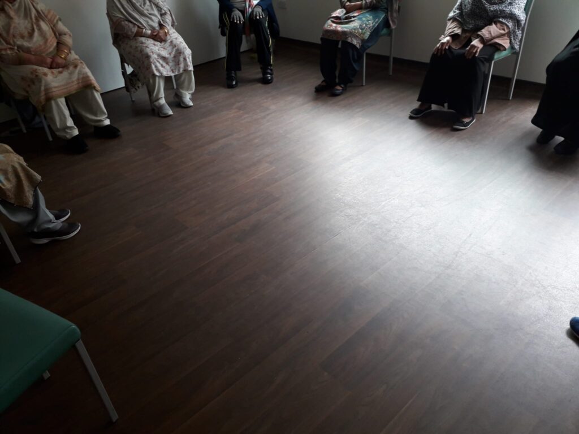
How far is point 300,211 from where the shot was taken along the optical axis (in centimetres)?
244

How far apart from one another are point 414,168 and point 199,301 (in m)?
1.58

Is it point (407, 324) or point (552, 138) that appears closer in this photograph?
point (407, 324)

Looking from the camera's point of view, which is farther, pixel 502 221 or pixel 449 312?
pixel 502 221

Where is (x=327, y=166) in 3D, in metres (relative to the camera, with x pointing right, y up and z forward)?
(0.24, 0.31, 2.84)

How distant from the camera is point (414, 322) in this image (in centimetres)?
176

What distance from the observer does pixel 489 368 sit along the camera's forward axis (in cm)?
157

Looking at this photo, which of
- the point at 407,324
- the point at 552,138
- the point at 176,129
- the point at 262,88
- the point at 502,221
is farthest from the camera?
the point at 262,88

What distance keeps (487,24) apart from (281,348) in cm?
274

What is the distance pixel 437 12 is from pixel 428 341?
318 cm

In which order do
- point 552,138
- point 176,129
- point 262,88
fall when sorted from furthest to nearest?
point 262,88
point 176,129
point 552,138

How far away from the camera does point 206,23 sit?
471cm

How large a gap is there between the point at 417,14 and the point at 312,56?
4.08 ft

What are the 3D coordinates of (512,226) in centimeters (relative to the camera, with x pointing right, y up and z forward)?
(110, -5, 223)

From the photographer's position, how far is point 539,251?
2.06 meters

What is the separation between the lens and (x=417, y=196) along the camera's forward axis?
2.50 metres

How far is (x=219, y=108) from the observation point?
3.77 metres

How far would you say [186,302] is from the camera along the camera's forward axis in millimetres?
1920

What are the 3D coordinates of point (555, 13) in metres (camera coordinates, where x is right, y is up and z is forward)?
(1.92, 1.47, 3.25)

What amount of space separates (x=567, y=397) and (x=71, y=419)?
1.62m

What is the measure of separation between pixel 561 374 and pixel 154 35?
3512 mm

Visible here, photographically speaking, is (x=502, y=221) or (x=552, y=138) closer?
(x=502, y=221)

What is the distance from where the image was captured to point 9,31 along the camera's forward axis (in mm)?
2996
